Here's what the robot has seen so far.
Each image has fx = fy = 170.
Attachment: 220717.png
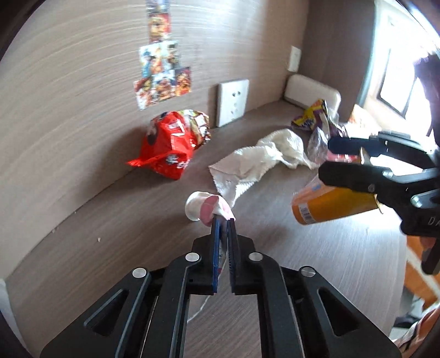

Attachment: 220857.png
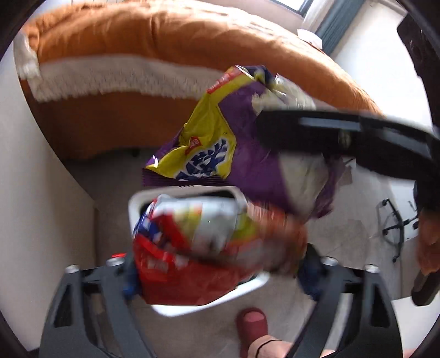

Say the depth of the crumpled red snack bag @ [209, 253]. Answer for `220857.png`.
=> Somewhere near 6.7 cm.
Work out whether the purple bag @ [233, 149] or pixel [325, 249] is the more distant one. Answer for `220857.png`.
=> It's pixel [325, 249].
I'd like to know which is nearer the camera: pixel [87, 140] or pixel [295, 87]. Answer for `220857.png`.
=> Pixel [295, 87], it seems.
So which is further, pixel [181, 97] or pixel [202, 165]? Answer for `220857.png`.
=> Pixel [181, 97] is the more distant one.
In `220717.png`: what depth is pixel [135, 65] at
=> 13.2 cm.
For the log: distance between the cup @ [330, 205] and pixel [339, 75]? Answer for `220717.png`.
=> I'd say 51.8 cm.
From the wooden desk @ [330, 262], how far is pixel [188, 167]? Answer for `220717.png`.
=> ~21.1 cm
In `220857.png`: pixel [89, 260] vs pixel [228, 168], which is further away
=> Pixel [89, 260] is deeper.
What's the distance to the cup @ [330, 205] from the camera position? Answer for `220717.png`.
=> Looks like 11.1 cm.
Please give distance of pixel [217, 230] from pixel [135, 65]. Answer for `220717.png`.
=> Best guess: 18.2 cm.
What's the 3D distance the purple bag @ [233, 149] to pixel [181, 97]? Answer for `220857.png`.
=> I'd say 32.0 cm.
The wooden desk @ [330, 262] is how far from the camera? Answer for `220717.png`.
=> The camera is 13.9 cm from the wooden desk @ [330, 262].
